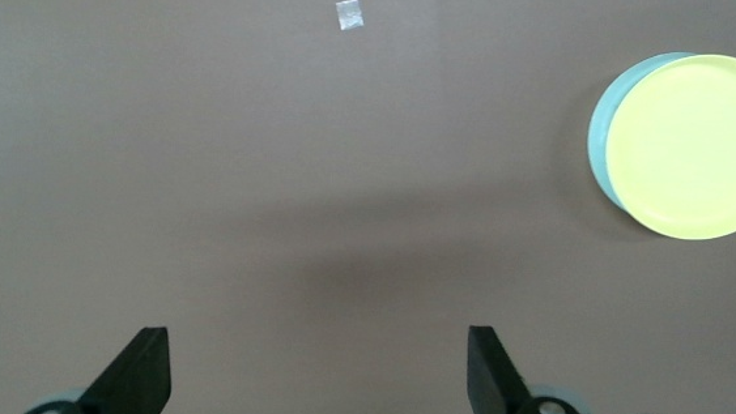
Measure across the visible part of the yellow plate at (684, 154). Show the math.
Real size ≈ 17.8 cm
Edge pixels: (685, 58), (685, 238)
Size in the image = 238 − 58 = 180 px
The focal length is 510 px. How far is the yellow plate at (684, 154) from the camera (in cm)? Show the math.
Distance from the camera = focal length × real size / size in the image = 510 × 17.8 / 180 = 50.4 cm
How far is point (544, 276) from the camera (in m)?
0.552
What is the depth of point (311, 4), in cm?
53.6
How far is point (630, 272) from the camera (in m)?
0.547
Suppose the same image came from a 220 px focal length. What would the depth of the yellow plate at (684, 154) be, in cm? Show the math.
Distance from the camera = focal length × real size / size in the image = 220 × 17.8 / 180 = 21.8 cm
